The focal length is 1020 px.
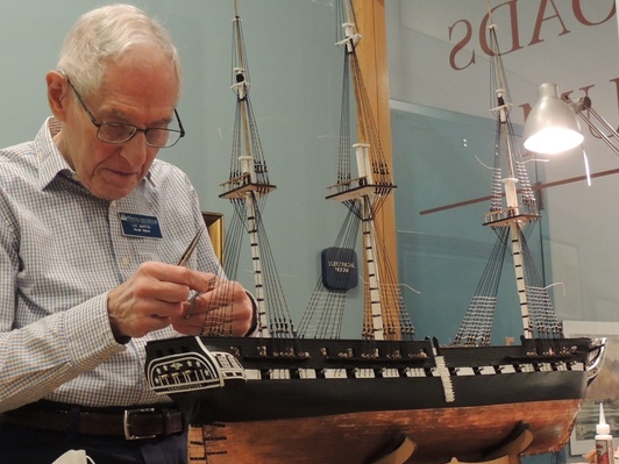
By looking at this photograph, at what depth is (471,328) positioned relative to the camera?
8.96 feet

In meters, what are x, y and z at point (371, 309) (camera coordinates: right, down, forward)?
(0.14, 0.18, 2.30)

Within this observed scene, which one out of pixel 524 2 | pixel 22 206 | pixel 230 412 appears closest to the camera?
pixel 230 412

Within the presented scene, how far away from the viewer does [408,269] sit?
3.83m

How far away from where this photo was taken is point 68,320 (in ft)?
4.87

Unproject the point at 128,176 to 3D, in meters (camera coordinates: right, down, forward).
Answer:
(-0.33, -0.10, 1.83)

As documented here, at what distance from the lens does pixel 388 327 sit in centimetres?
264

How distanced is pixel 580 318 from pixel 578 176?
0.45 metres

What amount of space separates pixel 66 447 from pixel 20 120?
66.2 inches

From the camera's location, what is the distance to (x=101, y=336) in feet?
4.79

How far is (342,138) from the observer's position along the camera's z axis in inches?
156

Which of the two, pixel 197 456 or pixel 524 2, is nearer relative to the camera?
pixel 197 456

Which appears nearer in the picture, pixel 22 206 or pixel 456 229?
pixel 22 206

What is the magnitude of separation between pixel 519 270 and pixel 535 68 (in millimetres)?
1201

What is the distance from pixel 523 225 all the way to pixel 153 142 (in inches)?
45.5

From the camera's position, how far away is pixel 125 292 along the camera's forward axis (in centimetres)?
144

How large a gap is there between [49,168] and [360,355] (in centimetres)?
65

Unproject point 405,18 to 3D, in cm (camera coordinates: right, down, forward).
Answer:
(38, -84, 400)

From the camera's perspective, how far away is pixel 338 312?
12.4 ft

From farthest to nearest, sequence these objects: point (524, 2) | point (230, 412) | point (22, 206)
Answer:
1. point (524, 2)
2. point (22, 206)
3. point (230, 412)

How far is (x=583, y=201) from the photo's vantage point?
127 inches

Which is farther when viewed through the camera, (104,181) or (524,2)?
(524,2)

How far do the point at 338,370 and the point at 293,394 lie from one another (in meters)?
0.10
